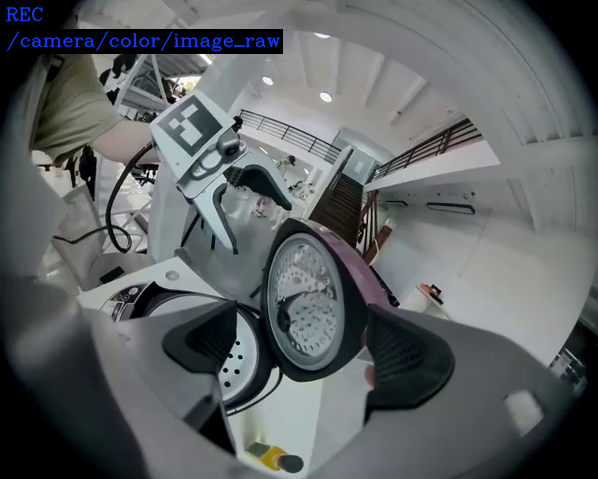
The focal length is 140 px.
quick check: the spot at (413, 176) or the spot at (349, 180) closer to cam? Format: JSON {"estimate": "spot at (413, 176)"}
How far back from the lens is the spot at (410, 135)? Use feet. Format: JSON {"estimate_ft": 11.3}
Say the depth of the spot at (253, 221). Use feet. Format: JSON {"estimate_ft": 9.2}
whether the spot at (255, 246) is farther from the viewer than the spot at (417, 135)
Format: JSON {"estimate": false}
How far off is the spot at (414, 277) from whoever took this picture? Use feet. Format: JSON {"estimate_ft": 8.0}
